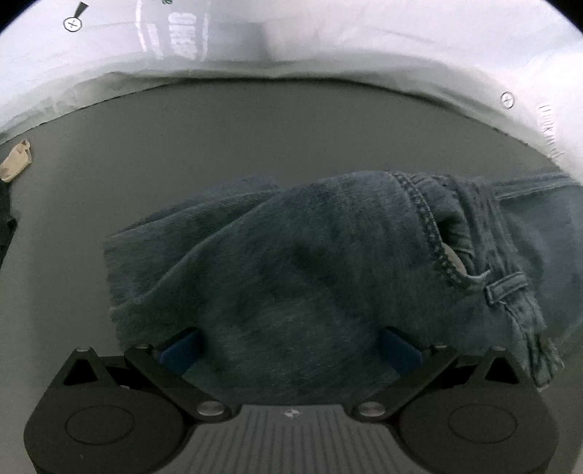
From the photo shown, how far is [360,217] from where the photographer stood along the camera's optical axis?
13.7 cm

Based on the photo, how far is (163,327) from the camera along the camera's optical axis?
0.134 m

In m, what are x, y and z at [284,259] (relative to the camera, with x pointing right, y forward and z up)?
(-0.003, 0.135, 0.001)

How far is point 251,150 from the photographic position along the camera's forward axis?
23.6cm

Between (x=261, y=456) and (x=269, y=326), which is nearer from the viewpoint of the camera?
(x=261, y=456)

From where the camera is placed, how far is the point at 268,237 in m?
0.135

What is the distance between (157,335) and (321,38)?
31.2 centimetres

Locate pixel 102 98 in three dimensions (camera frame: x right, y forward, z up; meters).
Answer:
(-0.268, 0.266, 0.233)

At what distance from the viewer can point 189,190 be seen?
0.219m

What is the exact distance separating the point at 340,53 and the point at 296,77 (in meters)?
0.065

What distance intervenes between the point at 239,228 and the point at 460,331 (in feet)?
0.474

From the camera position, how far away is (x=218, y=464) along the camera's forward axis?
0.041 metres

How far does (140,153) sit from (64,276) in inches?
5.67

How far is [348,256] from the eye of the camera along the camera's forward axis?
0.447 ft

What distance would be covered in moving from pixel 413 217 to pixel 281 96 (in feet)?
0.732

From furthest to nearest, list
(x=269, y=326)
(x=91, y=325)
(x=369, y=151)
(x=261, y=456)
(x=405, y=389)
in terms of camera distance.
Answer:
(x=369, y=151)
(x=91, y=325)
(x=269, y=326)
(x=405, y=389)
(x=261, y=456)

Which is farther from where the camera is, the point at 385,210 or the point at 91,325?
the point at 91,325

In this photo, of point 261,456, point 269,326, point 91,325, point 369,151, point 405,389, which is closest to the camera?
point 261,456

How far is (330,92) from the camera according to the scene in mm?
274

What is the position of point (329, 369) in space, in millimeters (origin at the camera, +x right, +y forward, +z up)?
(21, 130, -55)

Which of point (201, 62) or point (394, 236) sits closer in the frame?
point (394, 236)

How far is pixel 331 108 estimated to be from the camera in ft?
0.864

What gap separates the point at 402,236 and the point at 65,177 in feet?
1.129
